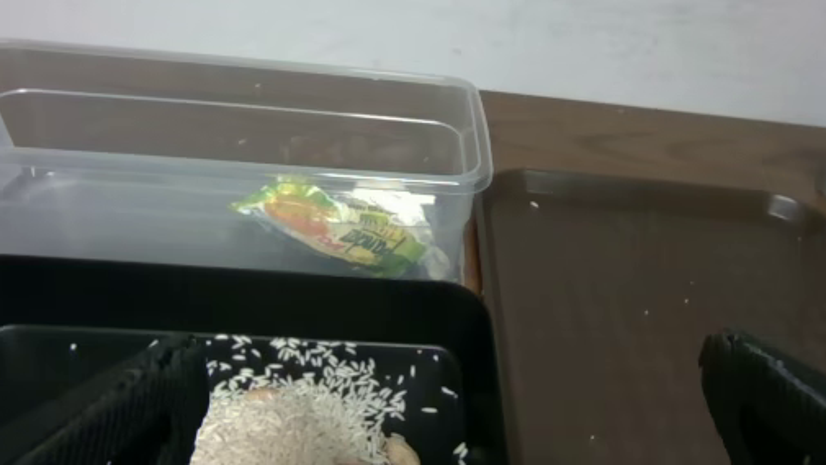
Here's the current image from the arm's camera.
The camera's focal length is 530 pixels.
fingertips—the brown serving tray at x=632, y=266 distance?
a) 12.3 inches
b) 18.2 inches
a) 12.3 inches

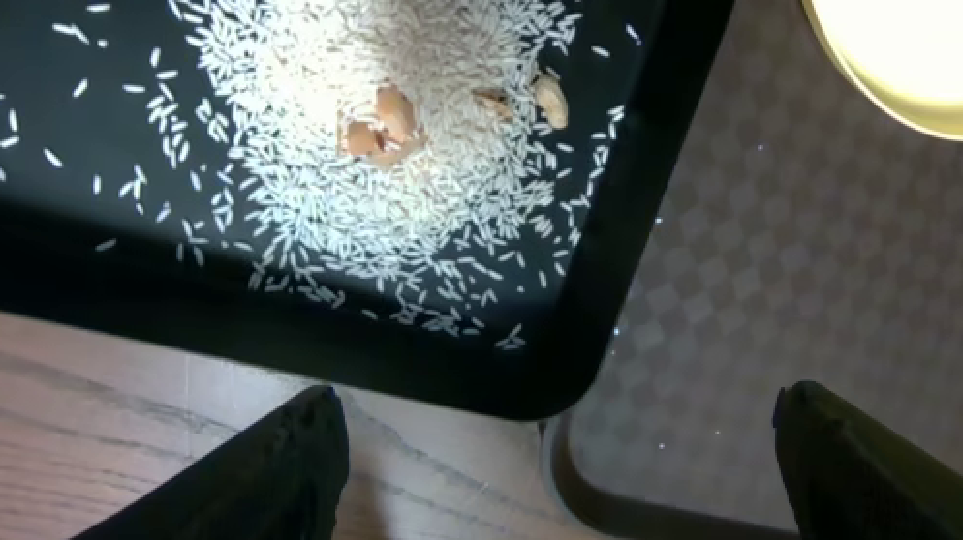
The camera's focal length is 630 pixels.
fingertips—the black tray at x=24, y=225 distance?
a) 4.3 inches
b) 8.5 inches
b) 8.5 inches

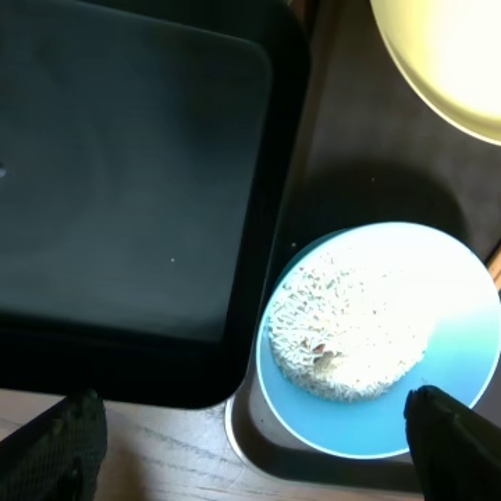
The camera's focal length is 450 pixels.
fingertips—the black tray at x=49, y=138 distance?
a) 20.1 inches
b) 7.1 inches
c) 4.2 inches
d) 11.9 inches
b) 7.1 inches

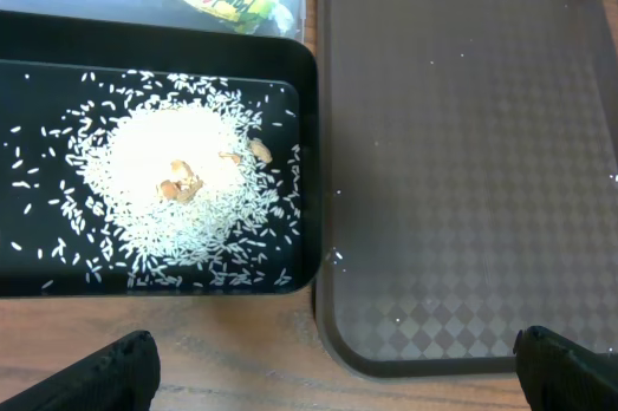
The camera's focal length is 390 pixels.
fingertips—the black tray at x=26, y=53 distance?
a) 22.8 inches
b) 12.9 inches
b) 12.9 inches

